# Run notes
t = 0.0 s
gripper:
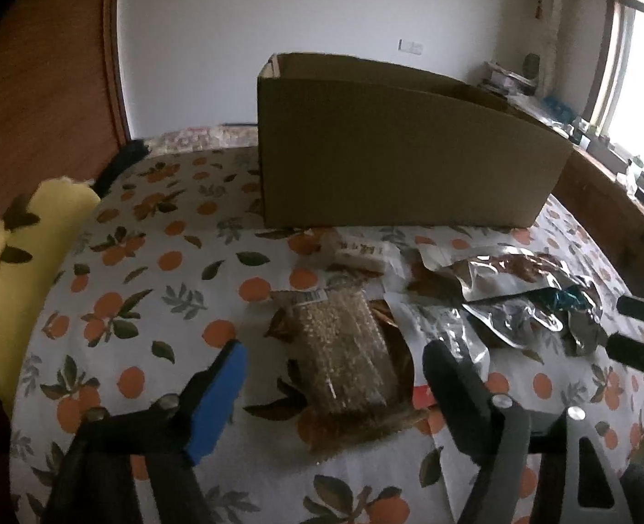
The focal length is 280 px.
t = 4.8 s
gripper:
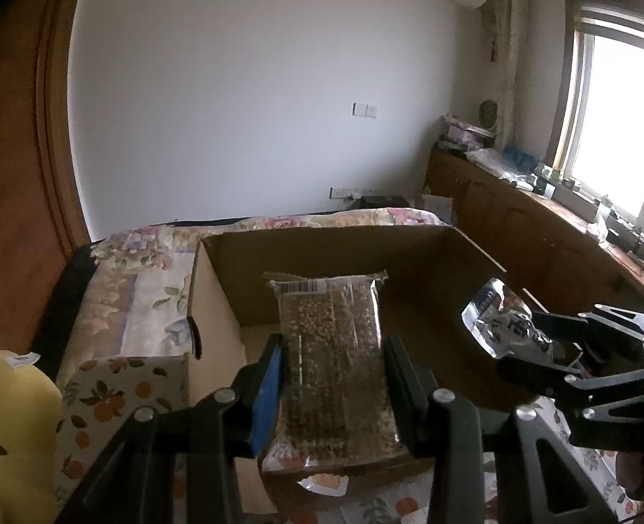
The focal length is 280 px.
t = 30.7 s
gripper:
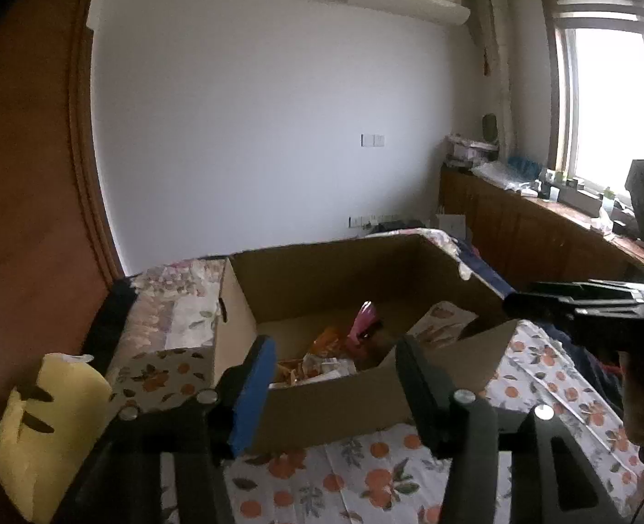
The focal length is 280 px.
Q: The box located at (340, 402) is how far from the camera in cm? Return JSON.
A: {"result_cm": 21.3}
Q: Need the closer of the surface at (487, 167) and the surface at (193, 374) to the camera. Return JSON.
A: {"result": "surface at (193, 374)"}
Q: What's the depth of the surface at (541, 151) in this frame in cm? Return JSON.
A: {"result_cm": 137.7}
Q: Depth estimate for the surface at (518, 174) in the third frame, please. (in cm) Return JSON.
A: {"result_cm": 145.5}
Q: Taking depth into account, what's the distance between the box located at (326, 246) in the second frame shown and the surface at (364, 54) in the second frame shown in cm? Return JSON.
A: {"result_cm": 175.1}
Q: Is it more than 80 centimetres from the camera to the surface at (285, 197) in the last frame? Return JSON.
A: {"result": true}
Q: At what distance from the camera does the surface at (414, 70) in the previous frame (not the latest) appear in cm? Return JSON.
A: {"result_cm": 154.9}
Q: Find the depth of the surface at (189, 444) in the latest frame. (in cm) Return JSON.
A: {"result_cm": 5.6}
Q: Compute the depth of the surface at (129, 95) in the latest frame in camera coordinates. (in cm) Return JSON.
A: {"result_cm": 129.0}
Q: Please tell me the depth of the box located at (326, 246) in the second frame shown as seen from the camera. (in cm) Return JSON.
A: {"result_cm": 30.1}
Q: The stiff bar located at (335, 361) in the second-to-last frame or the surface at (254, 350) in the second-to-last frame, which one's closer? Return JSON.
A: {"result": "stiff bar located at (335, 361) in the second-to-last frame"}
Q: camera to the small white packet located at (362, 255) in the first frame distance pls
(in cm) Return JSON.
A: {"result_cm": 19.8}
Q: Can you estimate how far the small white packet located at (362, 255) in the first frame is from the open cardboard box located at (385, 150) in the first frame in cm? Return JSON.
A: {"result_cm": 7.8}
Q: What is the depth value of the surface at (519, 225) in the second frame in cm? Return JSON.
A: {"result_cm": 127.6}
